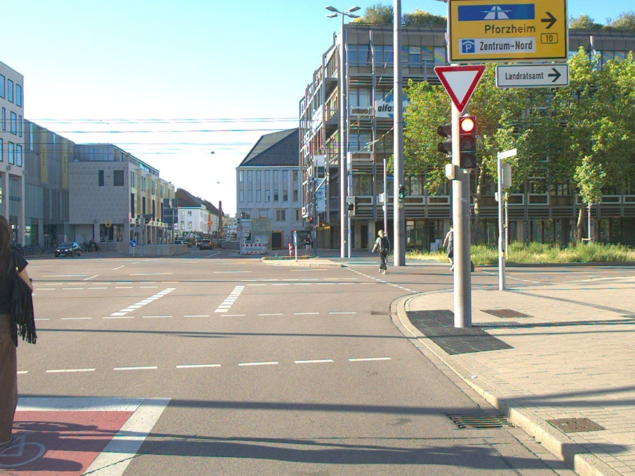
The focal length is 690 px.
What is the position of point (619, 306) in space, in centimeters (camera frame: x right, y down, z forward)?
(588, 128, 1356)

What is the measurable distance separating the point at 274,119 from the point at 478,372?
90.3ft

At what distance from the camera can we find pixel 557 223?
239 feet

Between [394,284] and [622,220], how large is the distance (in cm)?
6105

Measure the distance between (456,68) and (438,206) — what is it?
2217 inches

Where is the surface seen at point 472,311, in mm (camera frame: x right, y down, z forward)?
(2977, 1353, 13385)

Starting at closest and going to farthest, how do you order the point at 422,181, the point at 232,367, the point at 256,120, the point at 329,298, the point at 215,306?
the point at 232,367, the point at 215,306, the point at 329,298, the point at 256,120, the point at 422,181

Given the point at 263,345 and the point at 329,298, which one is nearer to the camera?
the point at 263,345

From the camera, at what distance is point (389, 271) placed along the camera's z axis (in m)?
25.6

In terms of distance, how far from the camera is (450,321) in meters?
11.9

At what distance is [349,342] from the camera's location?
9.80 metres

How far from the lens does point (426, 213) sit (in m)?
66.6

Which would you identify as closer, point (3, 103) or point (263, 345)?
point (263, 345)

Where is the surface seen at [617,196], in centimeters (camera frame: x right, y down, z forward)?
(3023, -403, 7006)

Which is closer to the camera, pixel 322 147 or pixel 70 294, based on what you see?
pixel 70 294

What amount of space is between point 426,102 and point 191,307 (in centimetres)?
4519

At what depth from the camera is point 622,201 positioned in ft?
227

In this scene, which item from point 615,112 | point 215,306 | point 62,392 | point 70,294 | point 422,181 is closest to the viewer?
point 62,392

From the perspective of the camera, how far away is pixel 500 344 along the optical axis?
30.4 ft

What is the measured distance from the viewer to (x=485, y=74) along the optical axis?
11186mm

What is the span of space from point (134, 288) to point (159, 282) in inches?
83.5

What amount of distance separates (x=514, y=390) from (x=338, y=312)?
22.8 ft

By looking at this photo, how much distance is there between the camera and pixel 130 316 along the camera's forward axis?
1269 centimetres
